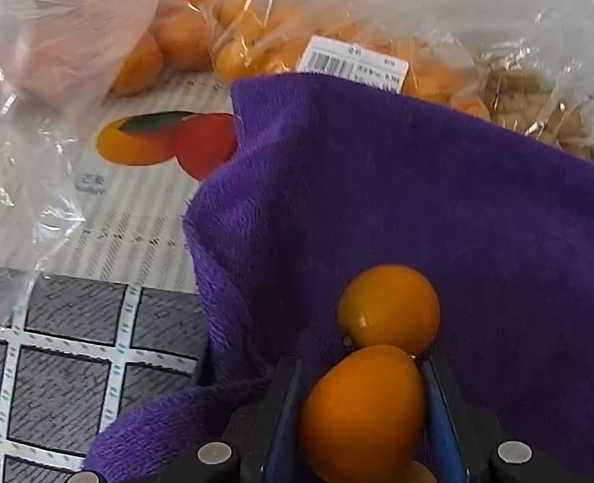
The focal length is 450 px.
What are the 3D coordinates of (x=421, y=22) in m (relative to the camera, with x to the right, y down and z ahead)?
(0.071, -0.133, 0.236)

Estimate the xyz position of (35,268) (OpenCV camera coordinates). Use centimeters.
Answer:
(-10.0, 0.9, 14.8)

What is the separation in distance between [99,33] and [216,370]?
0.541 feet

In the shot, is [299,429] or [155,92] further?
[155,92]

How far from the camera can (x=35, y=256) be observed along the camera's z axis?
0.491 ft

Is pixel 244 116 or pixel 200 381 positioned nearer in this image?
pixel 200 381

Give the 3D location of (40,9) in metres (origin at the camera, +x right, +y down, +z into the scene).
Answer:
(-0.131, -0.113, 0.170)

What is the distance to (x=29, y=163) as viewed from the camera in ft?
0.49

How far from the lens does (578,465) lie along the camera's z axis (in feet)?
0.42

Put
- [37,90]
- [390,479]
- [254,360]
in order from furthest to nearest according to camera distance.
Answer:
[37,90] → [254,360] → [390,479]

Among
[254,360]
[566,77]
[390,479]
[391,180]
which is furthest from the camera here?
[566,77]

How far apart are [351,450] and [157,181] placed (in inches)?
5.88

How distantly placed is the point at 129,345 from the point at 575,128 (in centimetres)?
25.3

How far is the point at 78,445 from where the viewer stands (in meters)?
0.12

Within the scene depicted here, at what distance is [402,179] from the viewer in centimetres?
19.8

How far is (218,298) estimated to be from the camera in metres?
0.12

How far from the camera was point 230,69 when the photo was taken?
0.24 metres

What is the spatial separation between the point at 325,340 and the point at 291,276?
0.082 feet

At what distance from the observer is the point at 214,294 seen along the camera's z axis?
0.12 m

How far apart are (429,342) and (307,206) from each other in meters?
0.07

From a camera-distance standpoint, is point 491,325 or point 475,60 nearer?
point 491,325

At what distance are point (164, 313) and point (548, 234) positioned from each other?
0.18 meters

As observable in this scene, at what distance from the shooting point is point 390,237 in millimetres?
184
